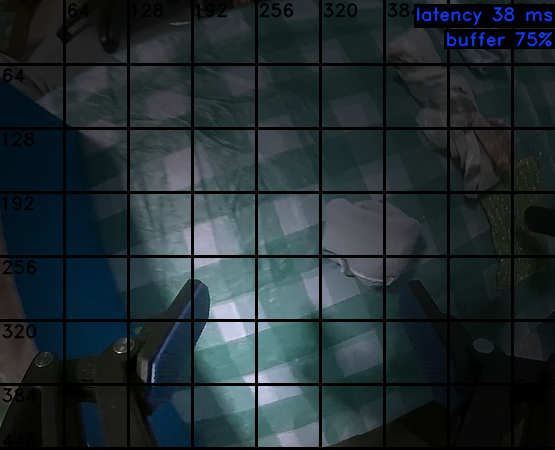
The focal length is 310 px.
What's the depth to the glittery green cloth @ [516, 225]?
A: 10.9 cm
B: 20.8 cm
B
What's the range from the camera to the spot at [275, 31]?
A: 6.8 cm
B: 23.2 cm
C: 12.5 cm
B
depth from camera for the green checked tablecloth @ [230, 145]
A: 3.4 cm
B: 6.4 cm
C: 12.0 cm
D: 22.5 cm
D
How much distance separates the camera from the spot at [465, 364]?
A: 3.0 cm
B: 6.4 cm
B
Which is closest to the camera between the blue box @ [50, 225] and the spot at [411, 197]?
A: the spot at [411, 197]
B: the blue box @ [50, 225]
B
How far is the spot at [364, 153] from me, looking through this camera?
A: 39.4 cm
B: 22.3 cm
B
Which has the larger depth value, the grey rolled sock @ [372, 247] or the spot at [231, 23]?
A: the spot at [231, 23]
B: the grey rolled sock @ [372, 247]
A
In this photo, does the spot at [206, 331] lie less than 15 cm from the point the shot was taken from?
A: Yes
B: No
B
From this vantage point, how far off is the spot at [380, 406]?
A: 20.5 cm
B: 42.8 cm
A
